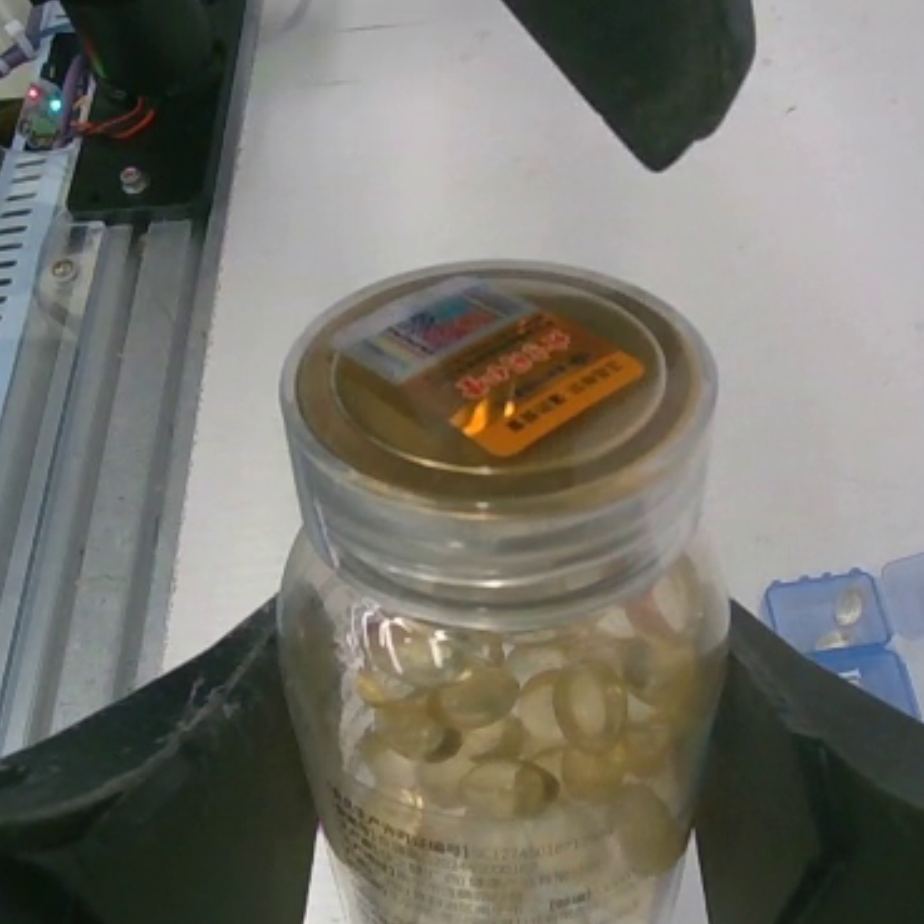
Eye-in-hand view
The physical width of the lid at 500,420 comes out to 0.036 m.
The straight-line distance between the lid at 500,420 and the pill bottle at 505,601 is 0.016 m.
